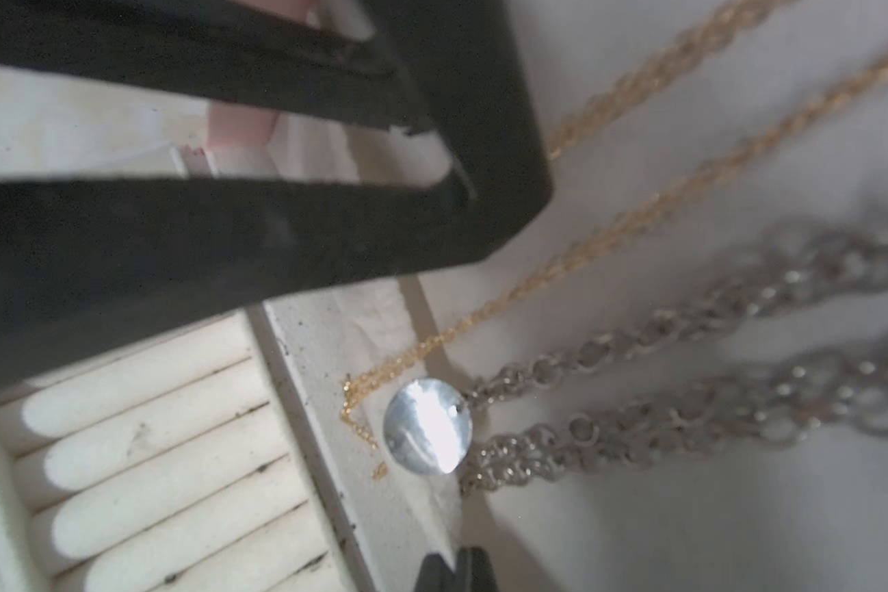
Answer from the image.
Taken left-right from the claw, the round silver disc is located 0.004 meters to the left.
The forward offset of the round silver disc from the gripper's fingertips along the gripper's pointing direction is 0.009 meters.
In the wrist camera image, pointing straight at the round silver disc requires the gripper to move up.
